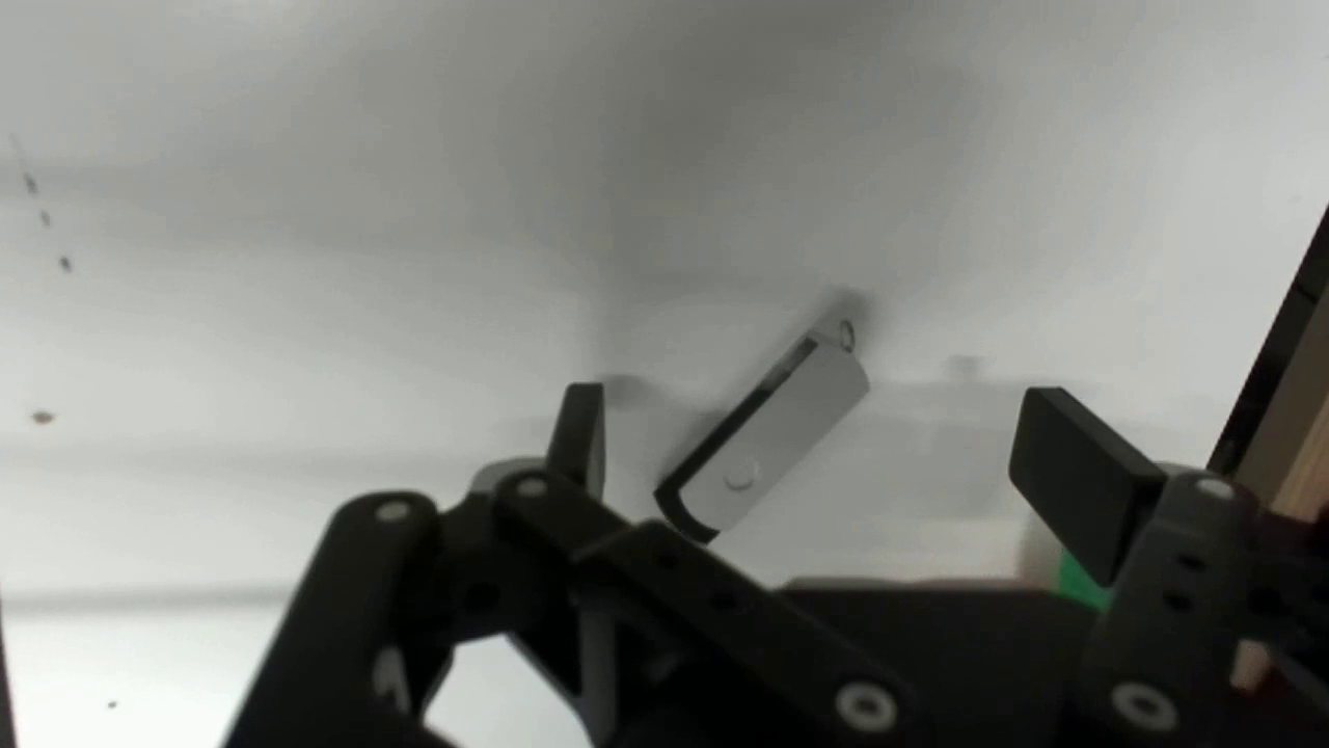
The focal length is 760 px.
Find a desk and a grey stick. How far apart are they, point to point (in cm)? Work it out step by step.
Desk: pixel (1291, 416), depth ~ 35.6 cm
Grey stick: pixel (774, 442), depth ~ 17.2 cm
Difference in the image plane ~ 26.7 cm
Depth difference = 35.6 - 17.2 = 18.4 cm
Straight-line distance = sqrt(difference in the image plane**2 + depth difference**2) = sqrt(26.7**2 + 18.4**2) = 32.4 cm
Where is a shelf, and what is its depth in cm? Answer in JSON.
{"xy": [313, 343], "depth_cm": 14.3}
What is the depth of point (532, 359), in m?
0.15
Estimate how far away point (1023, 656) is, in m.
0.08
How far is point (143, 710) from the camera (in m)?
0.16
